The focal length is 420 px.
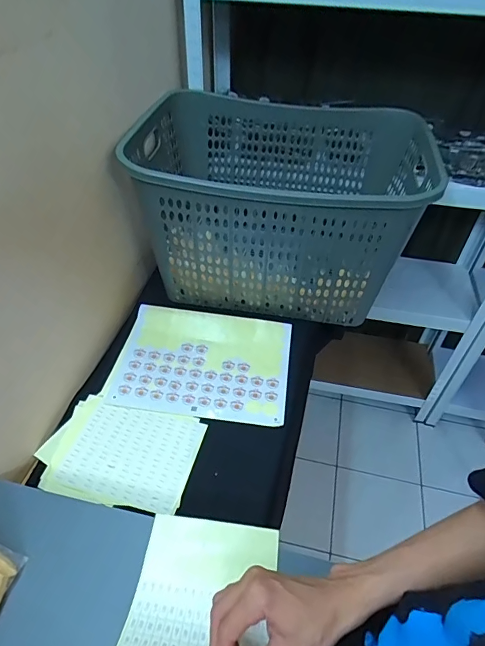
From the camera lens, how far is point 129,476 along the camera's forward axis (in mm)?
672

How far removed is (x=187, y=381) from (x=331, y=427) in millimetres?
999

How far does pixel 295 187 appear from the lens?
3.611 feet

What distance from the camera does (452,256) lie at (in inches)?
57.14

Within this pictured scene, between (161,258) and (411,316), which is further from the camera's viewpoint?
(411,316)

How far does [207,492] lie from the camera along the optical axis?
0.665 m

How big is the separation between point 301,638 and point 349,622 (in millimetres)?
47

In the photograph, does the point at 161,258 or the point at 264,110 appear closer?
the point at 161,258

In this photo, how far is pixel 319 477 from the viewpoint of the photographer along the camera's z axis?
60.28 inches

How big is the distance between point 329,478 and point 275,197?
3.864ft

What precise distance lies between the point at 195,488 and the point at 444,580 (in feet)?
1.230

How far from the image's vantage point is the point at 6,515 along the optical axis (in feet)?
1.809

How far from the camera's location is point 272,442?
73.6 cm

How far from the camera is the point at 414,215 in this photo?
0.678m

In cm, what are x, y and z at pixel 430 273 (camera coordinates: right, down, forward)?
(64.6, -17.1, 144.6)

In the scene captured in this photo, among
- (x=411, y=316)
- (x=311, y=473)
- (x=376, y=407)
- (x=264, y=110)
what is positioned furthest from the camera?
(x=376, y=407)

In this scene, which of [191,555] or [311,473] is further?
[311,473]

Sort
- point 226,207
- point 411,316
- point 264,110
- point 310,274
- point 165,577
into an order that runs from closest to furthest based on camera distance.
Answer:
point 165,577
point 226,207
point 310,274
point 264,110
point 411,316

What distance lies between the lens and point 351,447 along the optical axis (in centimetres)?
177.1

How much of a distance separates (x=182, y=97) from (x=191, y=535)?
0.901 m

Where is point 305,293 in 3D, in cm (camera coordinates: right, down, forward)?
(12.7, -5.9, 84.8)

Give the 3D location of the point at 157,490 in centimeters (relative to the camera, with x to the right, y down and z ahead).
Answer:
(-13.2, 26.1, 65.5)

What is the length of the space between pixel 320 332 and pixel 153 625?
2.744 ft
